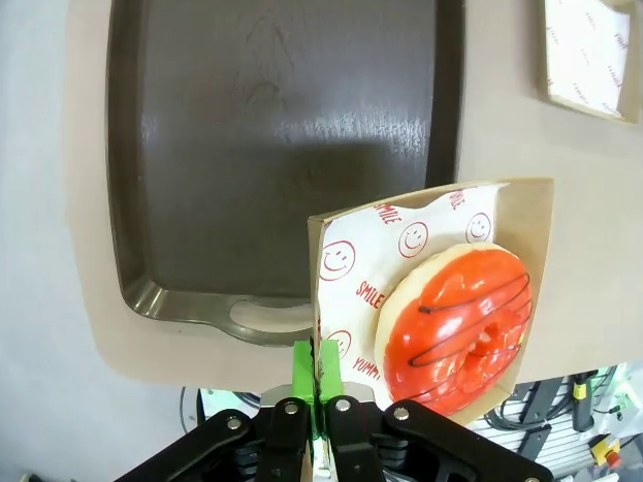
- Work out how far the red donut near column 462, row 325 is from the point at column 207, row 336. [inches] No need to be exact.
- Around 11in.
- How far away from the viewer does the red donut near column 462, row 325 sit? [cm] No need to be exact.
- Approximately 15cm.
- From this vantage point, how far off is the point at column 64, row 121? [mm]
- 284mm.
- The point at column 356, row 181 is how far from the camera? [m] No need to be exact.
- Approximately 0.31m.
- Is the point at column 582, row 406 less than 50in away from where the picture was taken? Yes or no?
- Yes.
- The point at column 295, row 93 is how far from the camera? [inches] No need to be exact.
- Maybe 11in.
